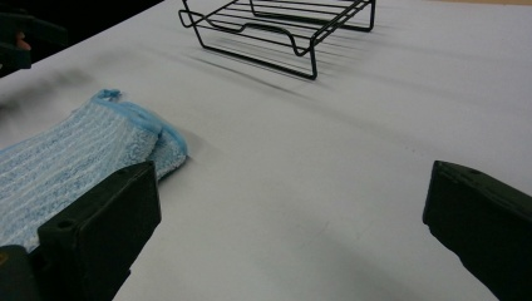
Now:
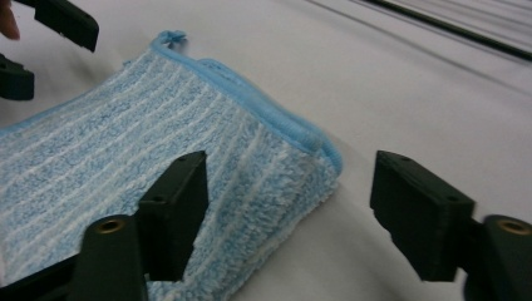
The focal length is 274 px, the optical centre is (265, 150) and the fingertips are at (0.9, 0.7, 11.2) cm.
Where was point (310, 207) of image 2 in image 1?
[164, 168]
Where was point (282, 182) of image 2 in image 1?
[133, 146]
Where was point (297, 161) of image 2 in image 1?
[139, 135]
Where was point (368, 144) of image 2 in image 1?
[213, 136]
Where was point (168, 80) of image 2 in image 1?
[97, 116]
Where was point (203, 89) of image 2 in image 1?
[116, 117]
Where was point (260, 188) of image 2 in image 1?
[122, 151]
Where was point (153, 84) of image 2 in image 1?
[88, 120]
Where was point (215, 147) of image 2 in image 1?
[114, 144]
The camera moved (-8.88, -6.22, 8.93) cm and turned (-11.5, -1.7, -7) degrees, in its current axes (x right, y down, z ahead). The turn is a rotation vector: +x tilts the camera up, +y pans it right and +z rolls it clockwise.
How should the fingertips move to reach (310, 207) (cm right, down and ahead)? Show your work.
Same point in image 1: (164, 168)
Lens distortion: small
Without the rotation = (164, 168) rotated by (11.5, 1.7, 7) degrees = (174, 101)
Shift in x = 174 - 310 = -136 px
Pixels from centre = 174 - 265 = -91 px
Depth = (focal length · move right - pixels from centre · move ahead) / shift = (274 · (-8.88) - (-91) · 8.93) / (-136) = (-2433.12 - (-812.63)) / (-136) = -1620.49 / (-136) = 11.9 cm
Right of the camera = (x - centre x) · depth / focal length = (310 - 265) · 11.9 / 274 = 2.0 cm
Down from the camera = (y - centre y) · depth / focal length = (207 - 150) · 11.9 / 274 = 2.5 cm
Offset = (right, down, depth) - fingertips = (2.0, 2.5, 11.9) - (0.9, 0.7, 11.2) = (1.1, 1.8, 0.7) cm
Would closing now pinch that exact spot? no
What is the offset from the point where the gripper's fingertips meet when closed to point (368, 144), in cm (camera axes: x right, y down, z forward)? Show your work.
Same point in image 1: (213, 136)
Lens distortion: small
Without the rotation = (213, 136) rotated by (11.5, 1.7, 7) degrees = (225, 74)
Shift in x = 225 - 368 = -143 px
Pixels from centre = 225 - 265 = -40 px
Depth = (focal length · move right - pixels from centre · move ahead) / shift = (274 · (-8.88) - (-40) · 8.93) / (-143) = (-2433.12 - (-357.2)) / (-143) = -2075.92 / (-143) = 14.5 cm
Right of the camera = (x - centre x) · depth / focal length = (368 - 265) · 14.5 / 274 = 5.5 cm
Down from the camera = (y - centre y) · depth / focal length = (144 - 150) · 14.5 / 274 = -0.3 cm
Offset = (right, down, depth) - fingertips = (5.5, -0.3, 14.5) - (0.9, 0.7, 11.2) = (4.6, -1.0, 3.3) cm
Would closing now pinch that exact spot? no
